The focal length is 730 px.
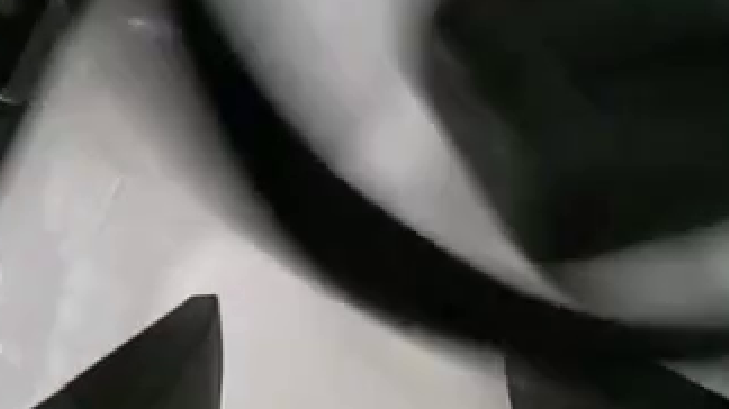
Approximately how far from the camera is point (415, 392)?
0.198 meters

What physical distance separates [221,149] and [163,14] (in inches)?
2.19

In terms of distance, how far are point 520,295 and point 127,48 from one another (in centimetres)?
15.6

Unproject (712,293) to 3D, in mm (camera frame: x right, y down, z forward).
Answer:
(81, 21, 179)

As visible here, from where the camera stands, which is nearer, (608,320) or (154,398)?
(154,398)

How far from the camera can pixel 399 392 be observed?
19.9 centimetres

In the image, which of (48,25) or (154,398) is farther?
(48,25)

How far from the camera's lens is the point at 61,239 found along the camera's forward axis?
0.246 metres

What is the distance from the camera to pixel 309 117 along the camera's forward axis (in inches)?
8.72

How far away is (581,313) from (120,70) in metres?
0.168

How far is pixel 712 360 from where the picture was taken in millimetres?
177

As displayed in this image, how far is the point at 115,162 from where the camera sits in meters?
0.244

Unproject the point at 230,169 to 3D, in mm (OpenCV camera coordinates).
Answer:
(-42, -11, 228)

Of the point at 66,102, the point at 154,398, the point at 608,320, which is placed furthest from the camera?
the point at 66,102

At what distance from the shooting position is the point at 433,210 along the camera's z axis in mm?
204

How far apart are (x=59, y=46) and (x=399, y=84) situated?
0.130 m

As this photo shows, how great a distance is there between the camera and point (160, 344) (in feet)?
0.277

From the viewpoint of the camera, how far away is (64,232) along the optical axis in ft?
0.810

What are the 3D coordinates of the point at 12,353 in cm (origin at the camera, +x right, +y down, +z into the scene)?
(-12.4, 5.3, 24.6)

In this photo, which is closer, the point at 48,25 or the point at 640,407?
the point at 640,407

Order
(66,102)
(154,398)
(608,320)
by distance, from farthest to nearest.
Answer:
1. (66,102)
2. (608,320)
3. (154,398)

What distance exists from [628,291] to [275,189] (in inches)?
4.00

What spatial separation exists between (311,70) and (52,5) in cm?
10.0
